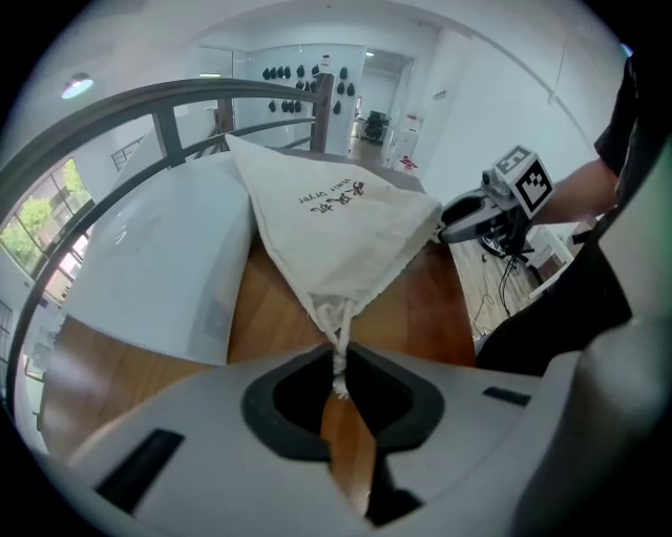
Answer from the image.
[request] How much distance separates the camera from pixel (255, 302)?
[reply] 5.6 inches
[request] Give the depth of the bag at pixel (336, 220) relative to the camera.
[reply] 6.9 inches
[request] Which is nearer to the camera, would you say: pixel (423, 296) or pixel (322, 315)?
[reply] pixel (322, 315)
